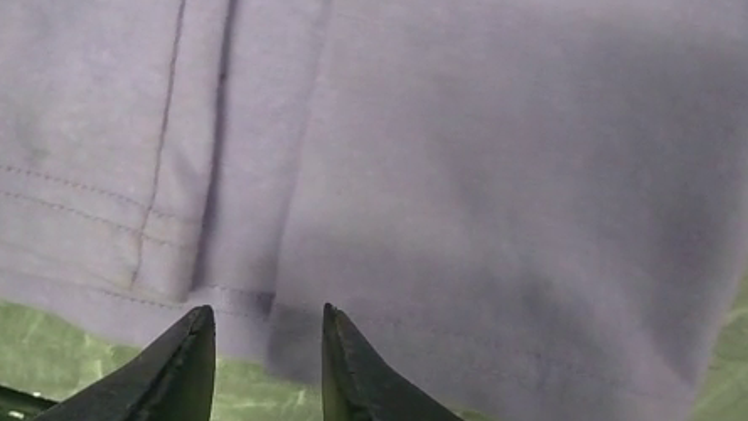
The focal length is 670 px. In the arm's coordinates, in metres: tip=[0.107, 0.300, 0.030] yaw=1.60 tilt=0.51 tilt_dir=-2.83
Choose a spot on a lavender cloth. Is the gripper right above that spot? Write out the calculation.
Lavender cloth: pixel (475, 96)
Spot straight below the gripper: (281, 289)
Error right in the picture ≈ 0.043 m
Error up in the picture ≈ 0.049 m
Picture right, in the arm's axes = (cos(yaw), sin(yaw)) = (cos(1.60), sin(1.60)) = (-0.029, 1.000)
Picture up, in the arm's axes = (-sin(yaw), cos(yaw)) = (-1.000, -0.029)
Move = error right * picture right + error up * picture up = 0.043 * (-0.029, 1.000) + 0.049 * (-1.000, -0.029) = (-0.050, 0.042) m
Goal = tip + move = (0.107, 0.300) + (-0.050, 0.042) = (0.057, 0.342) m
Distance to move = sqrt((-0.050)^2 + 0.042^2) = 0.065 m
Lined up (within 0.02 m)? 0.065 >= 0.02, so no
